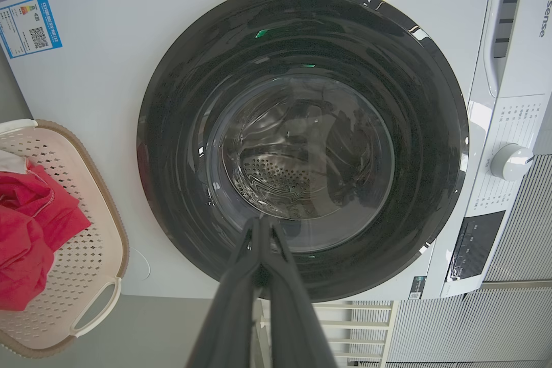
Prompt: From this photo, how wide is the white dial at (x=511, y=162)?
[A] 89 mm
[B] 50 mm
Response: [B] 50 mm

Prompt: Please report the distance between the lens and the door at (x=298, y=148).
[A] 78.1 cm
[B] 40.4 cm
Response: [B] 40.4 cm

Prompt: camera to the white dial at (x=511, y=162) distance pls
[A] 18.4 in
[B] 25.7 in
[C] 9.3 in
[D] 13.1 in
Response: [D] 13.1 in

